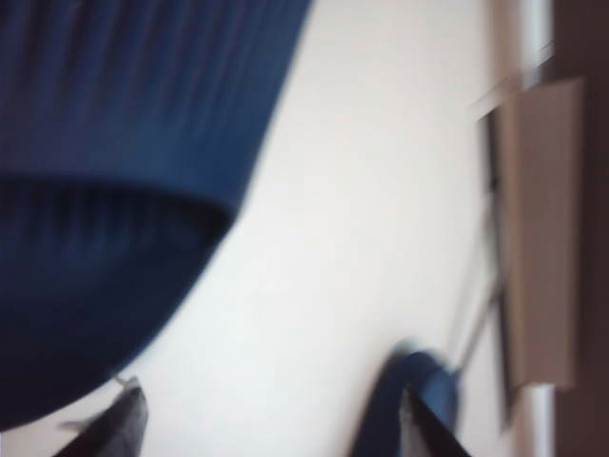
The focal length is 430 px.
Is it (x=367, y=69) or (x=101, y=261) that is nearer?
(x=101, y=261)

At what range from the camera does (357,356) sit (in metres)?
0.26

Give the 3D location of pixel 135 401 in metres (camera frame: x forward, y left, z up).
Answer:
(0.090, 0.037, -0.036)

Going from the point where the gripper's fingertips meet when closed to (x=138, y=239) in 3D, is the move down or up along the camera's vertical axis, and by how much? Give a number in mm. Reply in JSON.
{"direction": "up", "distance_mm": 35}

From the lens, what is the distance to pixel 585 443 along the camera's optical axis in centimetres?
59.4

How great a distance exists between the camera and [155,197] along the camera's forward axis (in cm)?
13.8

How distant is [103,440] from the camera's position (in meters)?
0.08

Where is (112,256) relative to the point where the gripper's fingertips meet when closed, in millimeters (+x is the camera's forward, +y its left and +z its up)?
(35, 50, 30)

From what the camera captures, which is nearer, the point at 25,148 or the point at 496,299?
the point at 25,148

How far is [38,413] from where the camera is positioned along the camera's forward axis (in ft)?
0.39

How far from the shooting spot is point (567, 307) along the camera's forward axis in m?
0.49

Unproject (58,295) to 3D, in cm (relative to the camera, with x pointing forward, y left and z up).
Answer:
(11.9, 6.9, -1.8)

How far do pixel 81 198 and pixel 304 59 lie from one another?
0.394ft

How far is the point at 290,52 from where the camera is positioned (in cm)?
18.9

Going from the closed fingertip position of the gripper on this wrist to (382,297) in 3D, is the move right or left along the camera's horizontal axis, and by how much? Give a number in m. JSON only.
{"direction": "right", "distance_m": 0.054}

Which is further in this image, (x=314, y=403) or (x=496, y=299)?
(x=496, y=299)

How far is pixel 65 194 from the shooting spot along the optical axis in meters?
0.12

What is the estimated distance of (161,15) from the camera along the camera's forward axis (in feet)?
0.45

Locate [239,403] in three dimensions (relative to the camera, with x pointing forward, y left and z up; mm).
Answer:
(186, 31, -74)

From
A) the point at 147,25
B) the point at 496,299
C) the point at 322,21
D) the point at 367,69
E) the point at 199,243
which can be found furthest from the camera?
the point at 496,299

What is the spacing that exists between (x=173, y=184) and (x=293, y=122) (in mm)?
73

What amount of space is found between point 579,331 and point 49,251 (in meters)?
0.58

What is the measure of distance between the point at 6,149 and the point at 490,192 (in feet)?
1.35

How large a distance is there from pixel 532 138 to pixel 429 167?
18.3 centimetres

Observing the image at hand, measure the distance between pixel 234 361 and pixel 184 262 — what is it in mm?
55

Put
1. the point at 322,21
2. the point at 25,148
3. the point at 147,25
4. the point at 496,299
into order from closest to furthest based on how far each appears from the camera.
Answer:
1. the point at 25,148
2. the point at 147,25
3. the point at 322,21
4. the point at 496,299

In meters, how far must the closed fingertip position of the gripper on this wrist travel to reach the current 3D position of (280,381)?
0.12
